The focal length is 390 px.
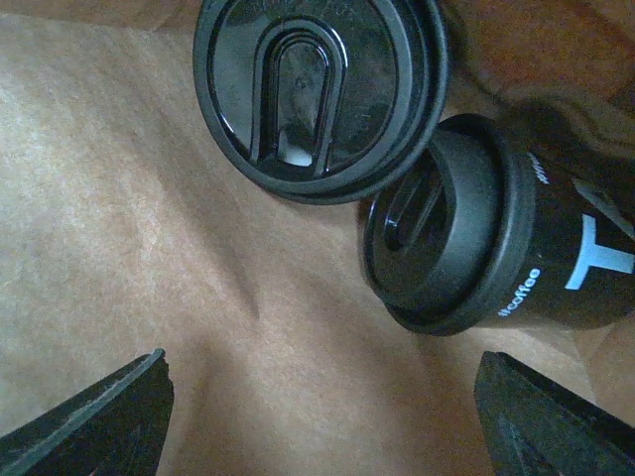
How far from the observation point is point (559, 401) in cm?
6.6

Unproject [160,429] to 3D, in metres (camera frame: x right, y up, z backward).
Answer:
(-0.035, -0.044, -0.089)

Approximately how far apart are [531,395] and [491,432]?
0.022 meters

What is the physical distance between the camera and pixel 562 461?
6.3 centimetres

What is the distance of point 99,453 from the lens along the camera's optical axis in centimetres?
6.6

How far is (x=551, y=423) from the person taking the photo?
6.5 cm

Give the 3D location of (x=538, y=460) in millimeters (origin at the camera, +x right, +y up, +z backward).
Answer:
(44, -43, -75)

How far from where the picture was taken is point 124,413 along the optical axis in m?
0.073

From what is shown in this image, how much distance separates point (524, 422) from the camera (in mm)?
74

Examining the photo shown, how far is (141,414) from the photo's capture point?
8.0cm

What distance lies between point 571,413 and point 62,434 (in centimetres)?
8.0

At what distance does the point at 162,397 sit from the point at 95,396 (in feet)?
0.073

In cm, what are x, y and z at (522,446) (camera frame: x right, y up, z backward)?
(4.3, -4.2, -7.8)

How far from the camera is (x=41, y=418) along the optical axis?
0.062 meters

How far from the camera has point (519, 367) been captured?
80 millimetres
